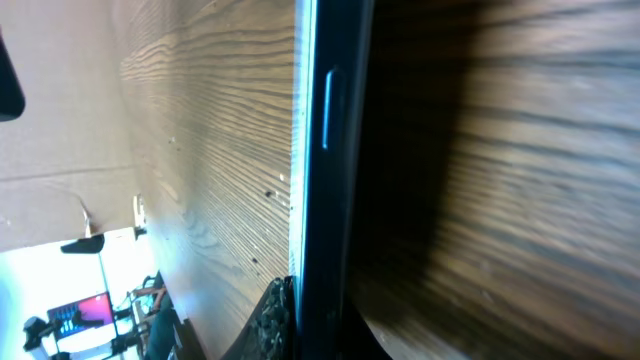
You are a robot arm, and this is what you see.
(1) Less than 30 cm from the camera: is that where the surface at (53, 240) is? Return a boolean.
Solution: False
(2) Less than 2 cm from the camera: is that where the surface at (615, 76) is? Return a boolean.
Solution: False
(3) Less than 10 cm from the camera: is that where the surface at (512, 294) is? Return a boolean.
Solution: True
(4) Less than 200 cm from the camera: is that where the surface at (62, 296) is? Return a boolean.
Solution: False
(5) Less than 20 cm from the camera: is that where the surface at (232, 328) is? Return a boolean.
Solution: False
